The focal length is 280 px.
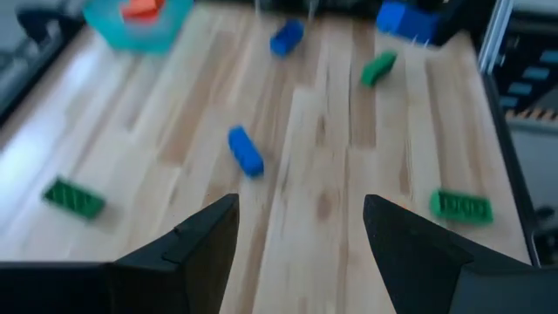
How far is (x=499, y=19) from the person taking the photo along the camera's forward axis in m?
0.48

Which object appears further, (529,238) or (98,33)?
(98,33)

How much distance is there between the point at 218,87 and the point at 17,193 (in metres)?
0.30

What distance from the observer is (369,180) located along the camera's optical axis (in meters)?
0.38

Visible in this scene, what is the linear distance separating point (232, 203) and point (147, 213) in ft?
1.00

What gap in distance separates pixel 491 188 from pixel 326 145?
0.755ft

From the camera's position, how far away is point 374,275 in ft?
1.06

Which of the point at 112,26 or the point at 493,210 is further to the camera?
the point at 112,26

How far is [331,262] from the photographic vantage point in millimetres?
329

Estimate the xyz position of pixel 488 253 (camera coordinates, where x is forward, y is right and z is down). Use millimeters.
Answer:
(65, 48, 22)

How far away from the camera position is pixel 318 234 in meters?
0.34

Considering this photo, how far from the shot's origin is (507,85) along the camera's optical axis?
0.61 metres

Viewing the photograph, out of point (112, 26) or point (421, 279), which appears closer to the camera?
point (421, 279)

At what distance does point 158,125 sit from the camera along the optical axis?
16.59 inches

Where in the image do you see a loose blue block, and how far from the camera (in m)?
(245, 150), 0.365 m

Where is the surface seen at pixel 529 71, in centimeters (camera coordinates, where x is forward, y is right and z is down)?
(58.1, 51.7, -18.2)

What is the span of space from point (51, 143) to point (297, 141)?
353 millimetres

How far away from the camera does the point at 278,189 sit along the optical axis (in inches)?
14.69
